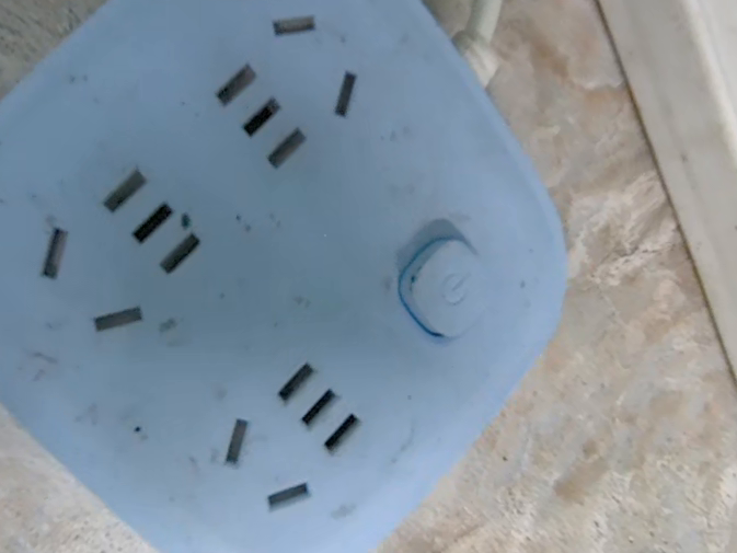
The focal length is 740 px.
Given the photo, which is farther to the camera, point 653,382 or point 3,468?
point 653,382

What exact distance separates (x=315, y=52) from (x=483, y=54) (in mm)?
40

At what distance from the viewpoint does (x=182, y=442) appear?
4.84 inches

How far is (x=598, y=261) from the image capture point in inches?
7.33

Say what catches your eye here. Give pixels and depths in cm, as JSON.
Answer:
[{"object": "blue square socket block", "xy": [235, 250], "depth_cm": 12.5}]

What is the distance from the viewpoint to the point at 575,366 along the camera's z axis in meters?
0.186

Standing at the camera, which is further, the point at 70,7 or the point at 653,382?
the point at 653,382

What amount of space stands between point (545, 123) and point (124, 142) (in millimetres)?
103

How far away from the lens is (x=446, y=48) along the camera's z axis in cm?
14.0

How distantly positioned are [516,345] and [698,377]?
8.1 cm

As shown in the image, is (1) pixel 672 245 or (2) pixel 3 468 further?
(1) pixel 672 245

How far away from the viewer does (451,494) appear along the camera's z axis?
0.175m

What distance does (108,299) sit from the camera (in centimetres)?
11.8

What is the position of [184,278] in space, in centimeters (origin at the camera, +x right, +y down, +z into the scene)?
(-3.1, 0.1, 12.2)

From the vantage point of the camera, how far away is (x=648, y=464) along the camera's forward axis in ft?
0.640

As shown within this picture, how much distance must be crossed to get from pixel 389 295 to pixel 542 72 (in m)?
0.074

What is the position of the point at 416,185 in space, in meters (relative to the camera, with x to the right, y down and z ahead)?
(0.009, -0.015, 0.138)

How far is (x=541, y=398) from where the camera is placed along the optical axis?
0.601 ft
